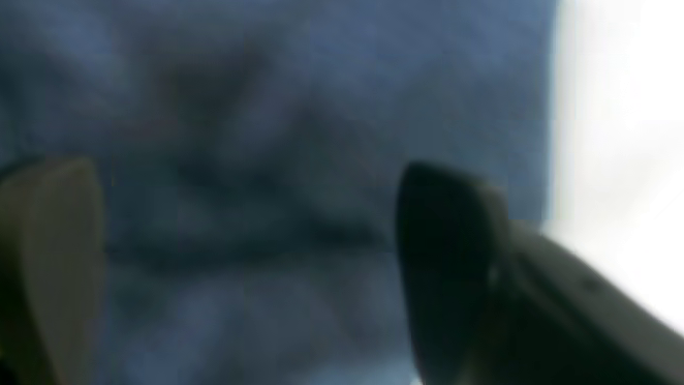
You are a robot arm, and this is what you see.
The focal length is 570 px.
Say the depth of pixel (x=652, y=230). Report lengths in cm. Roughly 20.5 centimeters.
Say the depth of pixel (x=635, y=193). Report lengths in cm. Roughly 20.5 centimeters.
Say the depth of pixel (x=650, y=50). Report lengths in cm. Roughly 21.0 centimeters.
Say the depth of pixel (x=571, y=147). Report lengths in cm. Roughly 20.2 centimeters.
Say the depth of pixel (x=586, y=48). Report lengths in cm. Roughly 20.5 centimeters.
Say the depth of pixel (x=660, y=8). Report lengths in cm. Roughly 21.1 centimeters.
